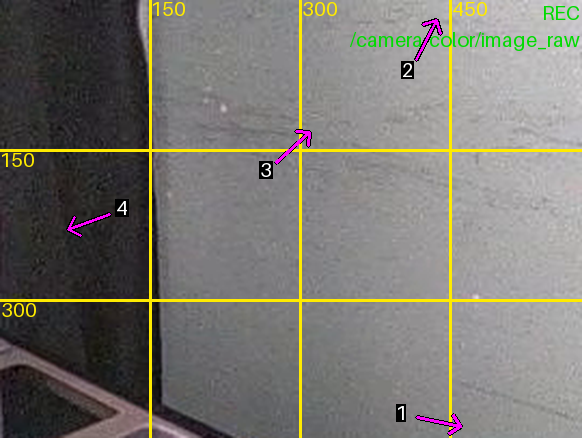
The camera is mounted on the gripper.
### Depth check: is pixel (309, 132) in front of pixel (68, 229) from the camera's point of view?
yes

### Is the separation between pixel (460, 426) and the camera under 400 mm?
no

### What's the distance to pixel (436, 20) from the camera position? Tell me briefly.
771 mm, roughly.

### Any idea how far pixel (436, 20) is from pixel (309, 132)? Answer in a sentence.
I get 177 mm.

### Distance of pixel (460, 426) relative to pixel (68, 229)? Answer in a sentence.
I'd say 515 mm.

